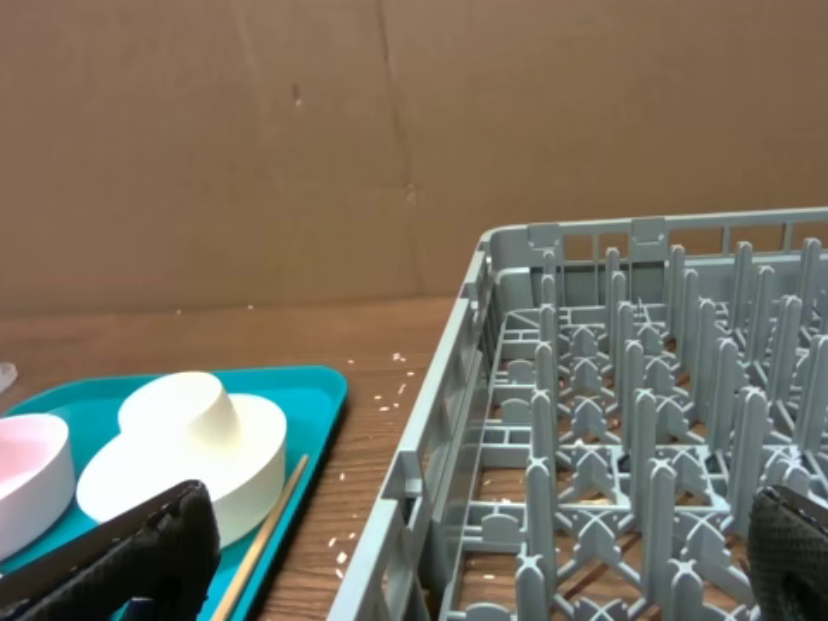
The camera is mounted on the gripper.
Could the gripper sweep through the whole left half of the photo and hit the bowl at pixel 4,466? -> Yes
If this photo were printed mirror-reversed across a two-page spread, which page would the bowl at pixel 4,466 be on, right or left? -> Right
